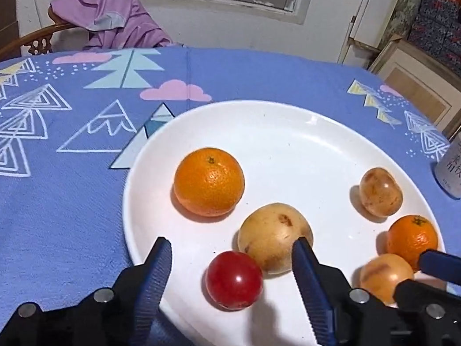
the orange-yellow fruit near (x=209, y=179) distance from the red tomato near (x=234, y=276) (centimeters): 6
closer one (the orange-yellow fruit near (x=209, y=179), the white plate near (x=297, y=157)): orange-yellow fruit
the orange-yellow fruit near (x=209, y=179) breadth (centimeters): 5
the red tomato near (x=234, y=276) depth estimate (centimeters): 13
